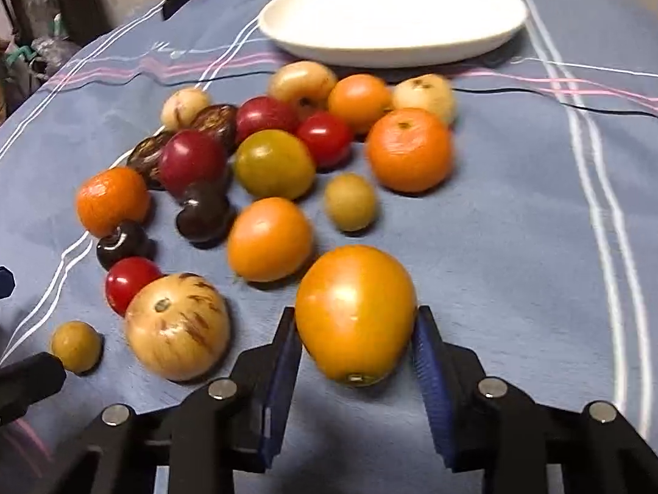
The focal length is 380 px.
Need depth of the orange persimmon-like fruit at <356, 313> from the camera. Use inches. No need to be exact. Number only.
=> 4
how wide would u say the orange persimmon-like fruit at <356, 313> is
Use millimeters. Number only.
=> 35
